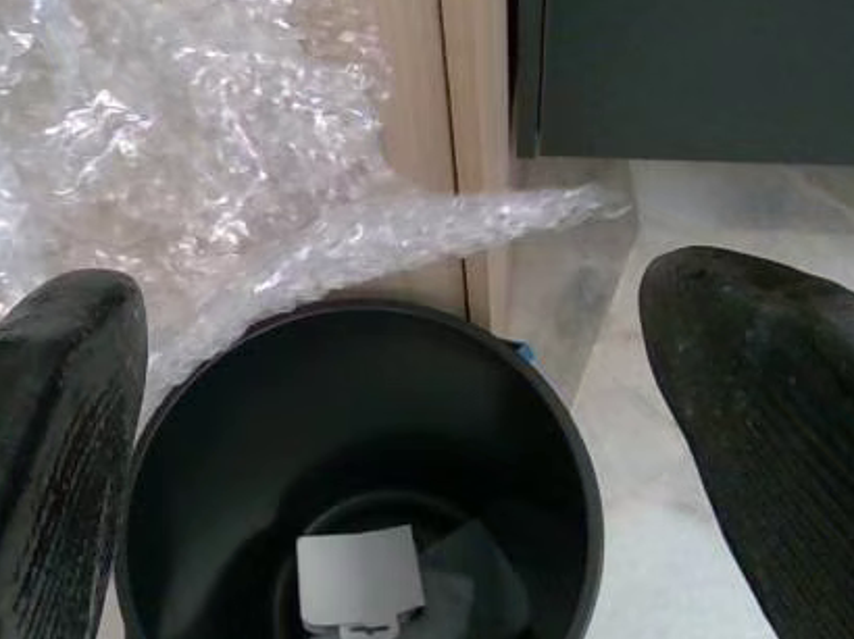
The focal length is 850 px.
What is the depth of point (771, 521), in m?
0.08
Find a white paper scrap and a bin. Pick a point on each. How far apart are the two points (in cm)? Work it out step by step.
White paper scrap: at (359, 581), depth ≈ 69.3 cm
Bin: at (569, 490), depth ≈ 48.6 cm
Gap across the image ≈ 17.1 cm
Depth gap = 69.3 - 48.6 = 20.7 cm
Distance = sqrt(gap across the image^2 + depth gap^2) = sqrt(17.1^2 + 20.7^2) = 26.8 cm
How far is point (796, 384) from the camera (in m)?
0.07
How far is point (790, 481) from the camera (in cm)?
7.4
